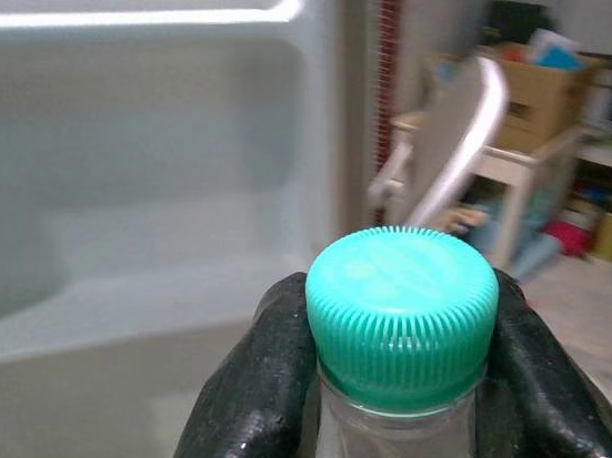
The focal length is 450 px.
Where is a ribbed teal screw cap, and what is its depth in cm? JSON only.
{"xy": [401, 298], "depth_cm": 6.6}
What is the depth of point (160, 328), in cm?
35.1
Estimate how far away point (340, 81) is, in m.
0.281
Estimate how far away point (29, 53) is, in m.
0.249
